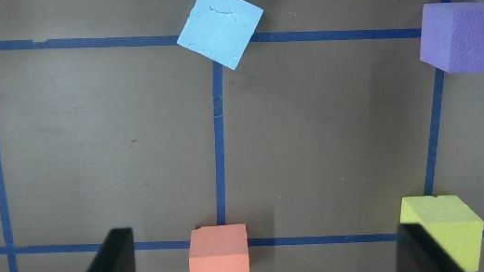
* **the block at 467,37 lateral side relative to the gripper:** Right
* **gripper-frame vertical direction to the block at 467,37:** Up
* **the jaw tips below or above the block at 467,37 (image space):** Below
